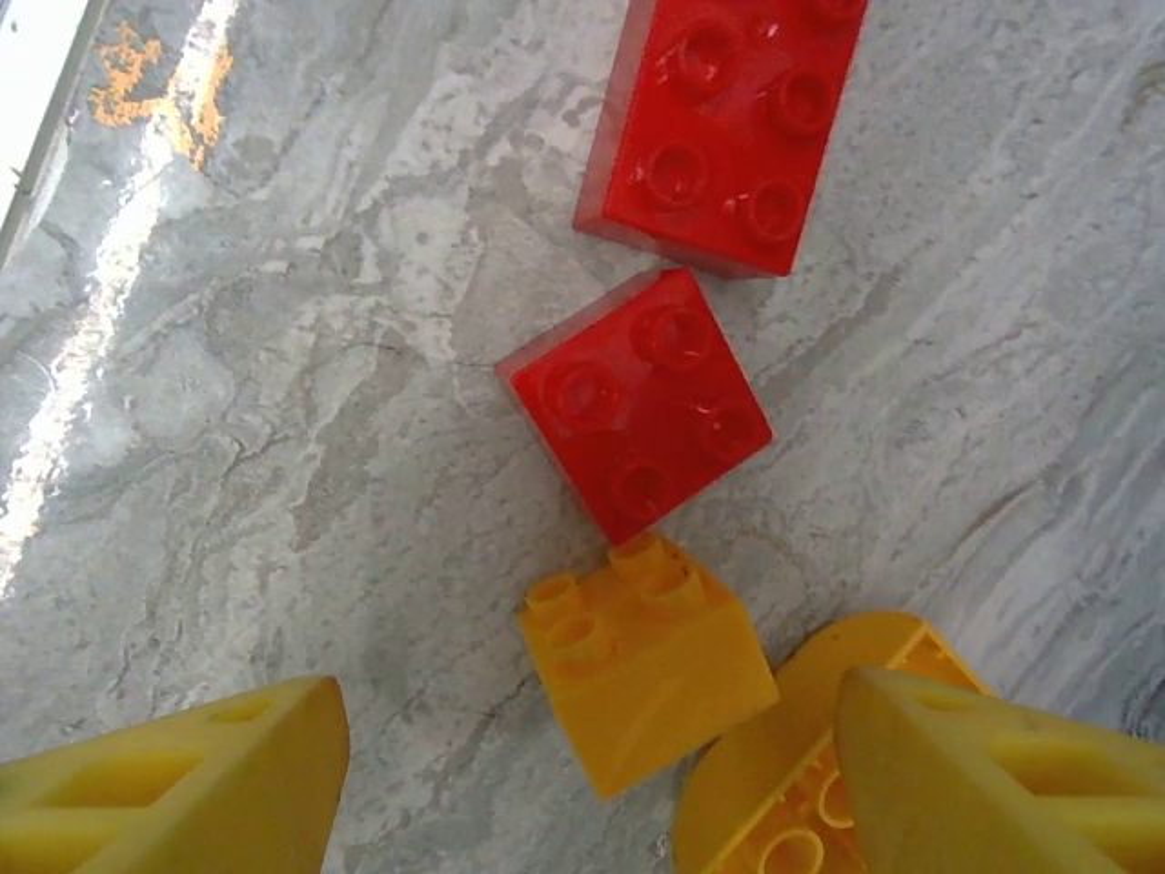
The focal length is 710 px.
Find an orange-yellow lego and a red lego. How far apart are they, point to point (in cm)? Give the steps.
Orange-yellow lego: pixel (648, 660), depth: about 10.6 cm
Red lego: pixel (725, 86), depth: about 9.9 cm
Gap in the image plane: about 8.3 cm
Depth gap = 10.6 - 9.9 = 0.7 cm
Total distance = sqrt(gap in the image plane^2 + depth gap^2) = sqrt(8.3^2 + 0.7^2) = 8.3 cm
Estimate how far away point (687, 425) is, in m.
0.109
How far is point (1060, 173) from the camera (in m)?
0.141
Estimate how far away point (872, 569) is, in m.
0.148
